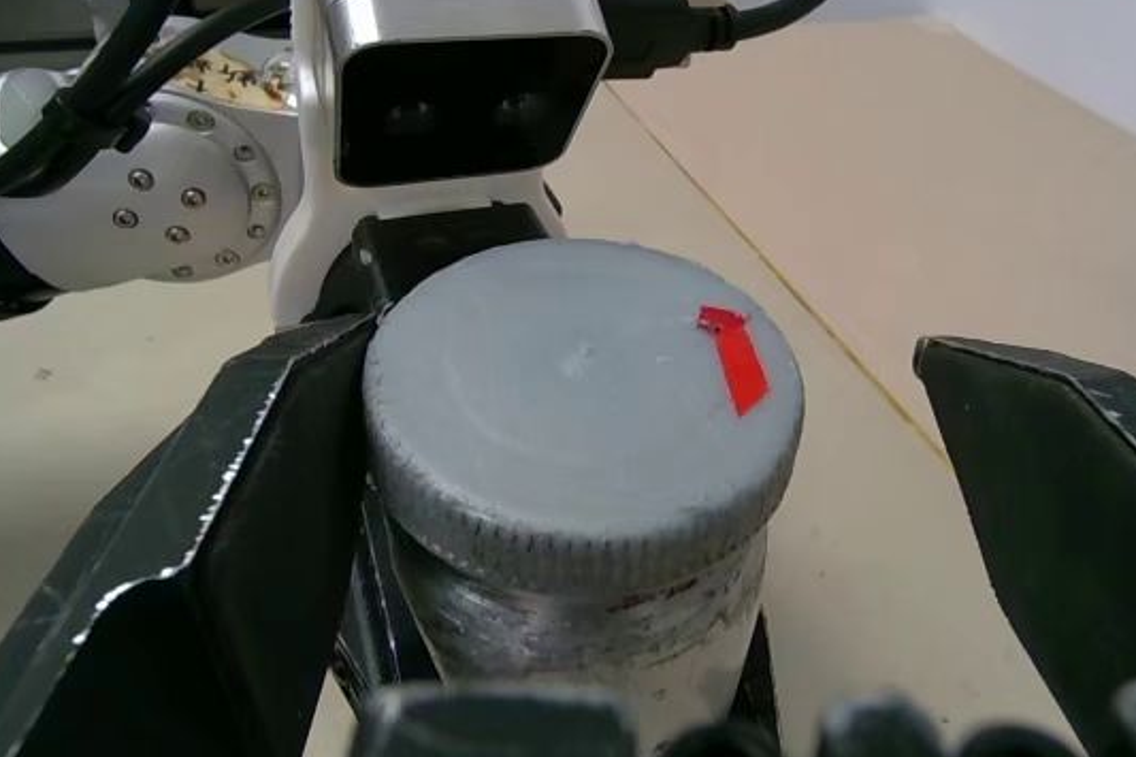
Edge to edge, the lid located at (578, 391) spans 0.04 m.
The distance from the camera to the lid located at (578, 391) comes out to 0.08 m.
